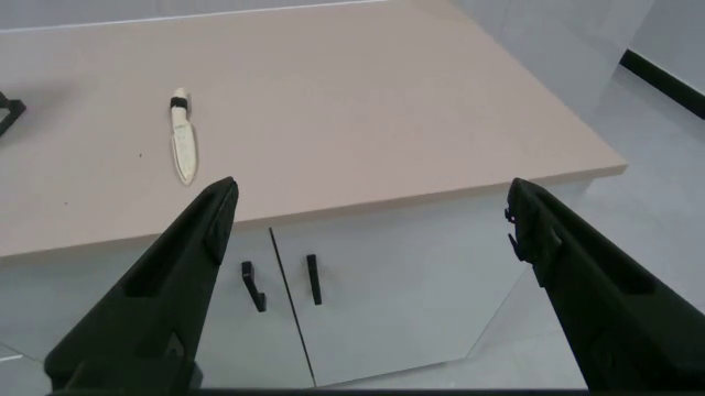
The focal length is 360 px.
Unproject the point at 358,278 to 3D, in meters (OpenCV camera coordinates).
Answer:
(0.013, 0.115, 0.508)

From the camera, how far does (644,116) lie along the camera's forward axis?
170.2 cm

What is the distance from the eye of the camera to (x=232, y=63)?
535 millimetres

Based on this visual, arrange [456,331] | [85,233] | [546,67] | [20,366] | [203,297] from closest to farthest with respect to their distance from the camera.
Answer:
[203,297]
[85,233]
[20,366]
[456,331]
[546,67]

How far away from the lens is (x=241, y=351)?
629 millimetres

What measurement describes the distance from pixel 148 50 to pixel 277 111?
28.1 cm

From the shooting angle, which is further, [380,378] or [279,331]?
[380,378]

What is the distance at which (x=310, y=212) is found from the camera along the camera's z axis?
0.37 metres

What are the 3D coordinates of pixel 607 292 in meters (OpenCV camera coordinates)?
(0.055, 0.020, 0.076)

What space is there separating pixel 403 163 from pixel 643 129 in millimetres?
1830

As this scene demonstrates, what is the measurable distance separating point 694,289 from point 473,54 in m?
1.25

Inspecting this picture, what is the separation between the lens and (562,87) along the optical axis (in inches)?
43.61

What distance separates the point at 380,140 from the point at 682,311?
36.9 cm

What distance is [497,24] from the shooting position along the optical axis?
914mm

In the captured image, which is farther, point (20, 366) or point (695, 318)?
point (20, 366)

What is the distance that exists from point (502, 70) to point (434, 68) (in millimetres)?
106

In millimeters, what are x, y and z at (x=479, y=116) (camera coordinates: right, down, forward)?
(169, -106, 464)

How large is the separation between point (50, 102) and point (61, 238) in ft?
0.82

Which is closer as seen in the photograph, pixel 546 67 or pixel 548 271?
pixel 548 271

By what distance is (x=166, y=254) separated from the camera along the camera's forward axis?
0.09 m

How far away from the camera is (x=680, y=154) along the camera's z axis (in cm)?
156.2

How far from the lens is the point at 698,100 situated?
171.3 cm

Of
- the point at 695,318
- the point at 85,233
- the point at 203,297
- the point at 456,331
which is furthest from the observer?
the point at 456,331
